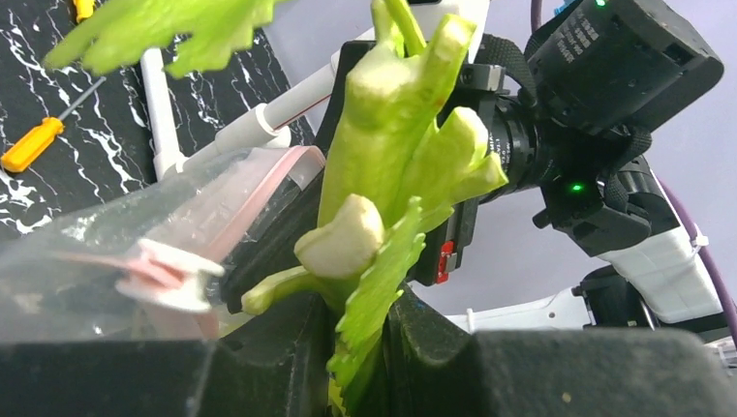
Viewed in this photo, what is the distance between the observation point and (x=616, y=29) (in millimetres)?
179

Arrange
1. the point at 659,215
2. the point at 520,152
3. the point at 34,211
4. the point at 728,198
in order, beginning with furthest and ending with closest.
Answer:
the point at 728,198 → the point at 34,211 → the point at 659,215 → the point at 520,152

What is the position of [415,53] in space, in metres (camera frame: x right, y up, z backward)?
(0.010, 0.033, -0.091)

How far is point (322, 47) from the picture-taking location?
0.803 meters

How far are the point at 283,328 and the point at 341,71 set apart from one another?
0.131m

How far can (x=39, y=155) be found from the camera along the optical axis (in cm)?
37.9

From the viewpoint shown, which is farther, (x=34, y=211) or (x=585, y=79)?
(x=34, y=211)

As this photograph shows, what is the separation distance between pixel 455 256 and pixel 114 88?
18.25 inches

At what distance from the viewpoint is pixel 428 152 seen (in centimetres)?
9.7

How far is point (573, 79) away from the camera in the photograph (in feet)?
0.646

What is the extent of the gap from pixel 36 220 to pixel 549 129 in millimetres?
411

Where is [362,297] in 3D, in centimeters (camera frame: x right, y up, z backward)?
(-0.1, -2.0, -9.4)

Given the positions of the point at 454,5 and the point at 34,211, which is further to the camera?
the point at 34,211

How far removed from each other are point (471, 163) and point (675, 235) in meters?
0.285

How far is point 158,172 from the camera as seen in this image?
1.507 feet

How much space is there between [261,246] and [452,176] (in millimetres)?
88

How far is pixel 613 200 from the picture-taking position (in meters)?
0.236

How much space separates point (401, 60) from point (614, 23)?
0.458 feet

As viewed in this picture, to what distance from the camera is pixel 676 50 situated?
177 mm

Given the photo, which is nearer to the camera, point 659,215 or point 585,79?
point 585,79

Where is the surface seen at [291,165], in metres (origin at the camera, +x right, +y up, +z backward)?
(-0.028, 0.015, -0.152)

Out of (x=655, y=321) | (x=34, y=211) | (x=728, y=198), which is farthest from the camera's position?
(x=728, y=198)

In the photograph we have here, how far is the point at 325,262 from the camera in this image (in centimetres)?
9.9
